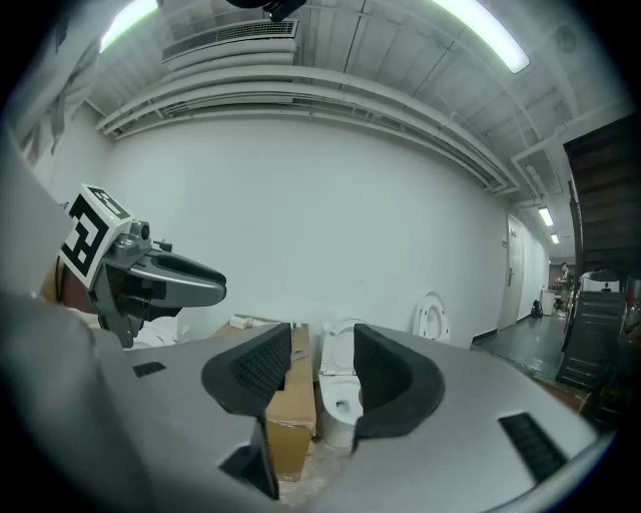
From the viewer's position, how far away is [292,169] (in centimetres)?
124.3

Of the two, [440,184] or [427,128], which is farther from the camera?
[440,184]

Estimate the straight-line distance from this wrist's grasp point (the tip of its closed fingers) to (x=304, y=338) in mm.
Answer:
1014

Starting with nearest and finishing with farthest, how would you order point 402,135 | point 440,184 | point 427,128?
1. point 427,128
2. point 402,135
3. point 440,184

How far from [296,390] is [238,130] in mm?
2103

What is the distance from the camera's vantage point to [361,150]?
1.342m

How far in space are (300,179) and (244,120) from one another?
1.001m

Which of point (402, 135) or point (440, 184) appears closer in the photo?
point (402, 135)

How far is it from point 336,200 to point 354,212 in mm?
189

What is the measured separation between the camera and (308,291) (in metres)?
1.191

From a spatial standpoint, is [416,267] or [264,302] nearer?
[264,302]

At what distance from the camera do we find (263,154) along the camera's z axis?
1216 millimetres

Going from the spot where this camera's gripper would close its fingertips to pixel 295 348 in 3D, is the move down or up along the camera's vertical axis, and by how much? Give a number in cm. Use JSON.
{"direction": "down", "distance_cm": 52.4}

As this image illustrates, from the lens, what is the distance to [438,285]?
1.364 m

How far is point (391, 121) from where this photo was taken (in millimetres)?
1243

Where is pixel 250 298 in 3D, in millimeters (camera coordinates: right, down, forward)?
(-571, 364, 1128)

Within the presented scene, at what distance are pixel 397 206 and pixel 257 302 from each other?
4.979 feet

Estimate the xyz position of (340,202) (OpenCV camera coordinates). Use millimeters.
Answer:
(157, -435, 1276)

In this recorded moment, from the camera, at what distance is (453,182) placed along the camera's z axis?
1.510 m

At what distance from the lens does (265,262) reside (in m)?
1.166

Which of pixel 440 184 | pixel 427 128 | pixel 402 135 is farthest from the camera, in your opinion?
pixel 440 184

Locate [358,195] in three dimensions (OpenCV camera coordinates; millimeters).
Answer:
(326, -516, 1302)

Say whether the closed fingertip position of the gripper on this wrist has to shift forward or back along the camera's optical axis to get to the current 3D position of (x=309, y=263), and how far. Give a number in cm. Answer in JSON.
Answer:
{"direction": "forward", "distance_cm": 110.3}

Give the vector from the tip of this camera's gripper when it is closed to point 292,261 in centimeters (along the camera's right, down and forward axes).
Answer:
(-22.4, 1.2, 108.7)

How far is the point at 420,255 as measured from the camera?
4.436 feet

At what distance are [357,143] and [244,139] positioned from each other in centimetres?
113.1

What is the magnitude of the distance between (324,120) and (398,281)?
71.16 inches
